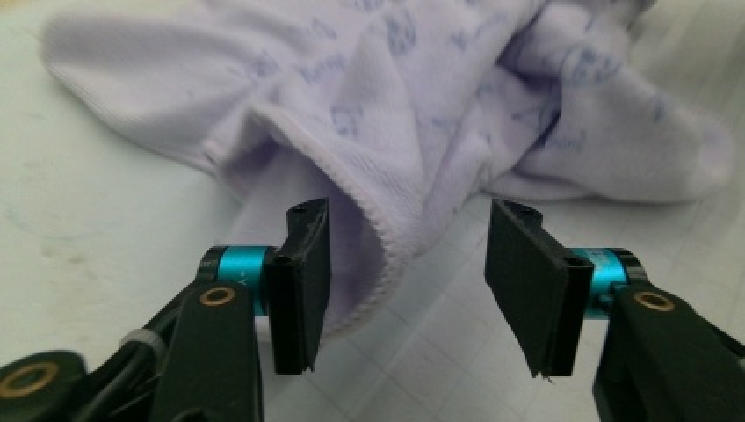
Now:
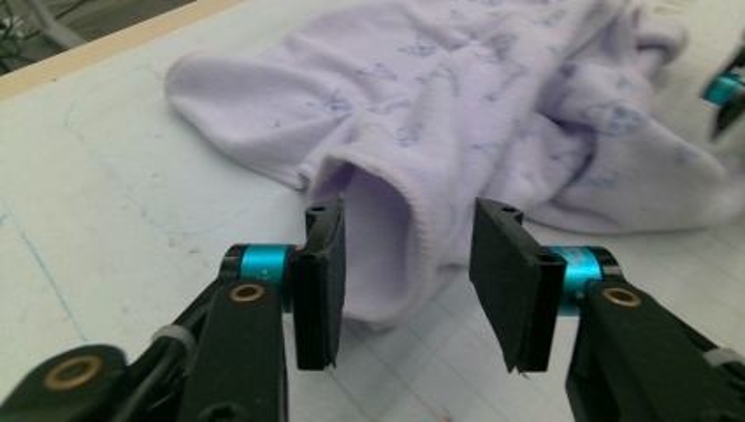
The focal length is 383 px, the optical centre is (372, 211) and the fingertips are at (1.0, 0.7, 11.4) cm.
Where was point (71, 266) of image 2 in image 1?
out of view
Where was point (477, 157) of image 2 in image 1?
[430, 129]
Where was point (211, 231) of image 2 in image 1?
[100, 232]
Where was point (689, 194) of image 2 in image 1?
[670, 158]
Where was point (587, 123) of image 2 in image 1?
[550, 72]
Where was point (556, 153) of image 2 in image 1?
[517, 112]
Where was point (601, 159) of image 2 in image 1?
[567, 115]
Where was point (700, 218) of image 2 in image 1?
[684, 190]
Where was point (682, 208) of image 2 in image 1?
[662, 175]
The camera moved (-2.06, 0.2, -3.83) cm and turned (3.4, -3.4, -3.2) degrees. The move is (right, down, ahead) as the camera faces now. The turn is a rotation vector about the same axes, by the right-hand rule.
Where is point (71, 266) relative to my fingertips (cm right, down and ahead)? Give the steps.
Match in image 1: out of view, so can't triangulate
Estimated depth ≈ 19.6 cm
Right of the camera ≈ -15.6 cm
Down from the camera ≈ 2.9 cm
From the fingertips = (right, down, depth) - fingertips = (-15.6, 2.9, 19.6) - (1.0, 0.7, 11.4) = (-16.6, 2.2, 8.2) cm
Would the fingertips close on that exact spot? no
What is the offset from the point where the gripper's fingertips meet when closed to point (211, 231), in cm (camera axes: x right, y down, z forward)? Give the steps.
Match in image 1: (100, 232)
Lens distortion: small
Corrected for the turn = (100, 232) rotated by (-3.4, 3.4, 3.2) degrees = (131, 240)
Shift in x = 131 - 211 = -80 px
Pixels from centre = 131 - 372 = -241 px
Depth = (focal length * move right - pixels from centre * move ahead) / shift = (383 * (-2.06) - (-241) * (-3.83)) / (-80) = (-788.98 - 923.03) / (-80) = -1712.01 / (-80) = 21.4 cm
Right of the camera = (x - centre x) * depth / focal length = (211 - 372) * 21.4 / 383 = -9.0 cm
Down from the camera = (y - centre y) * depth / focal length = (231 - 211) * 21.4 / 383 = 1.1 cm
From the fingertips = (right, down, depth) - fingertips = (-9.0, 1.1, 21.4) - (1.0, 0.7, 11.4) = (-10.0, 0.4, 10.0) cm
Would the fingertips close on that exact spot? no
